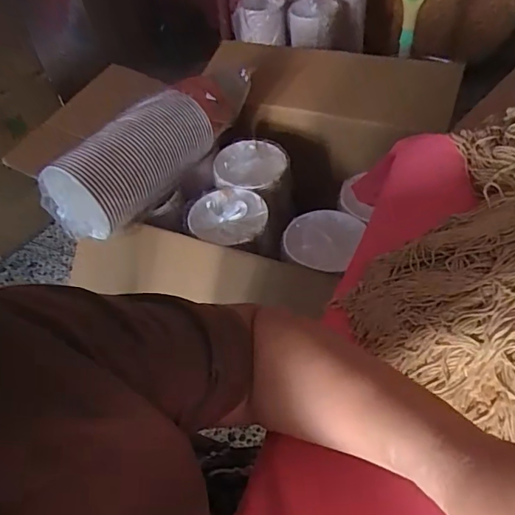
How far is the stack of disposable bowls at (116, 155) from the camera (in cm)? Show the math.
Opposite edges: (54, 218), (205, 111)
Real size ≈ 36.3 cm
Size in pixels = √((205 − 54)² + (218 − 111)²) = 185 px
Focal length ≈ 480 px
Distance = focal length × real size / size in pixels = 480 × 36.3 / 185 = 94.2 cm
